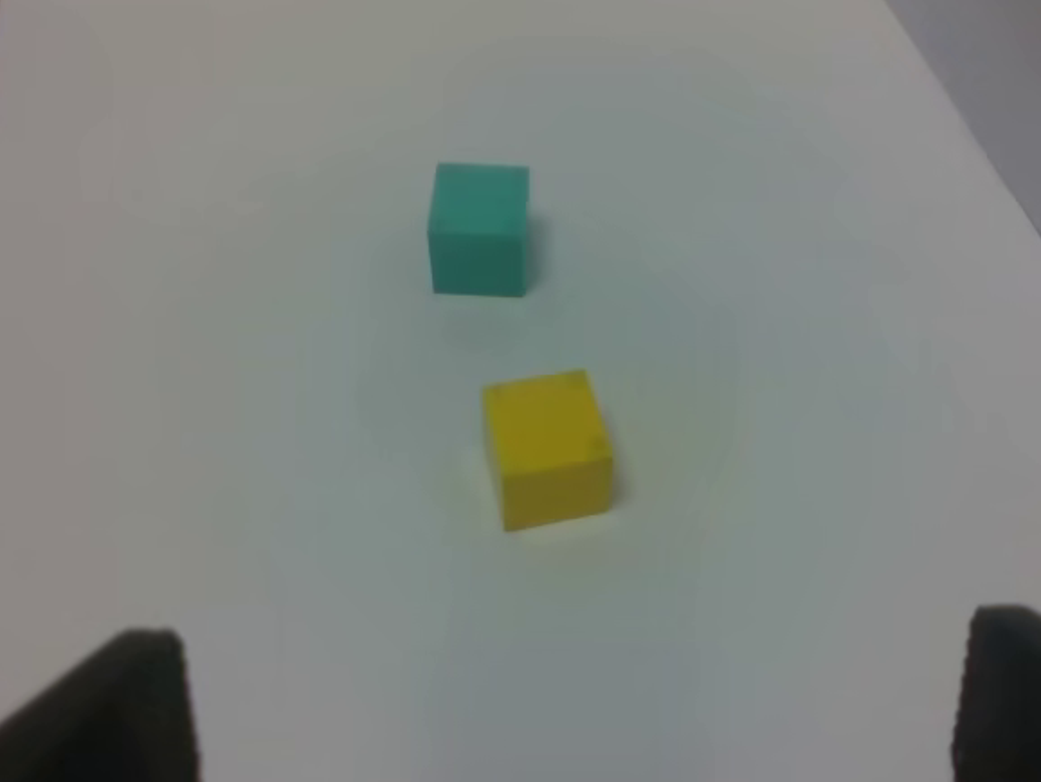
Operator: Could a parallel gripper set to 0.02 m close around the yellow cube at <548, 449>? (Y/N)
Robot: N.
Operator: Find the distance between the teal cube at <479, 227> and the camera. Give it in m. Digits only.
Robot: 0.471
